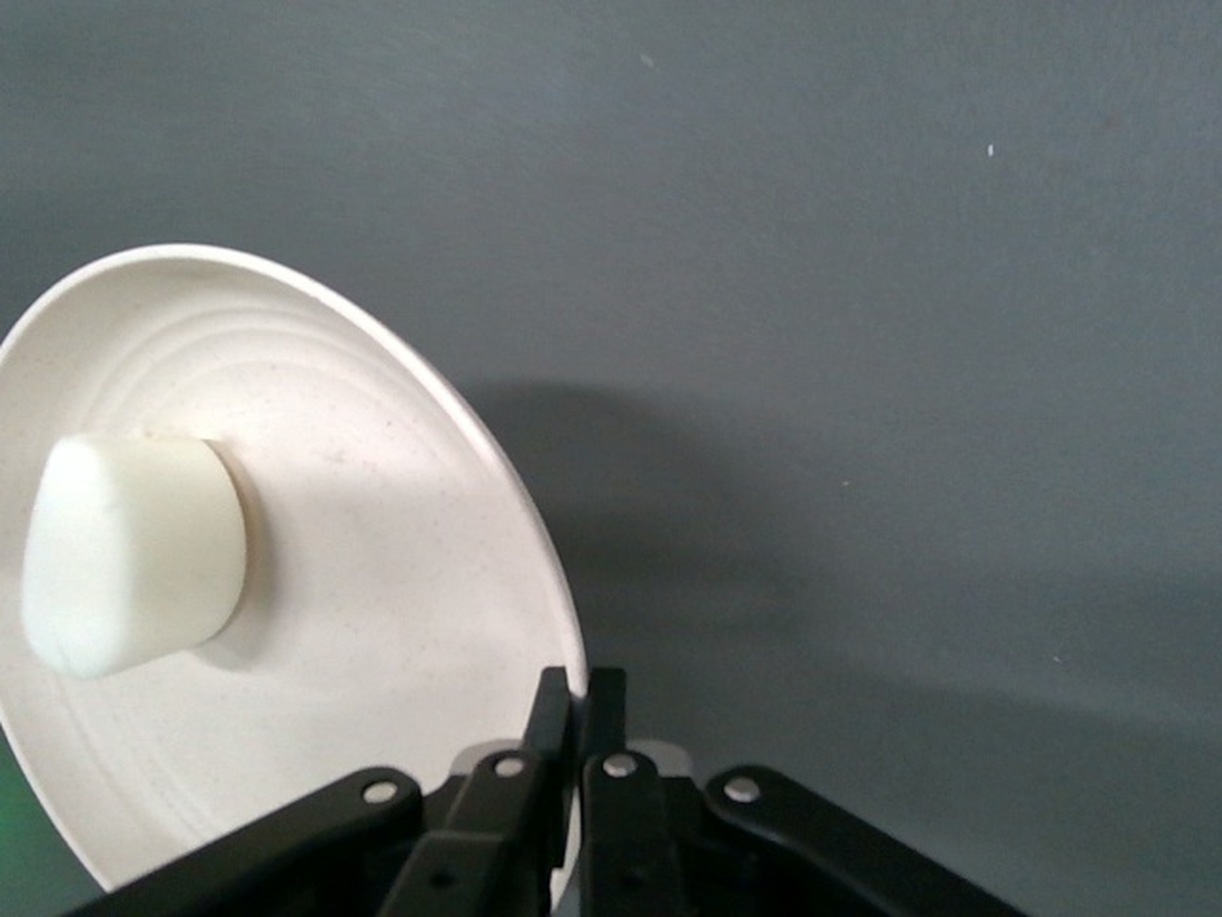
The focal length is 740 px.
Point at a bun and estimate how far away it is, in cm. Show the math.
Position in the image: (136, 554)
Edges: (132, 664), (137, 439)
Apparent size = √((137 − 132)² + (664 − 439)²) = 225 px
True size ≈ 5.3 cm
Distance from the camera = focal length × true size ÷ apparent size = 740 × 5.3 ÷ 225 = 17.4 cm
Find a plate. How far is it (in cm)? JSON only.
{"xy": [380, 631], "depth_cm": 18.4}
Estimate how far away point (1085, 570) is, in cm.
23.7
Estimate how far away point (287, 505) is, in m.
0.19
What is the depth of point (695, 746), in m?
0.28
